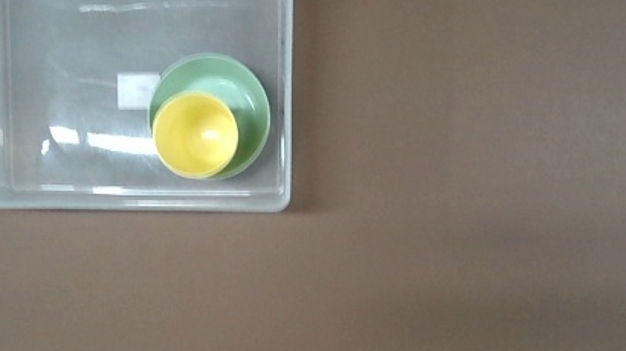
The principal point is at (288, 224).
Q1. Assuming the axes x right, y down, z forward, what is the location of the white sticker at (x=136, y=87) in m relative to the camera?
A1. [-0.159, -0.143, 0.618]

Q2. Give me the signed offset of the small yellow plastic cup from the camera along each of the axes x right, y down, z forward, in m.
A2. [-0.086, -0.089, 0.543]

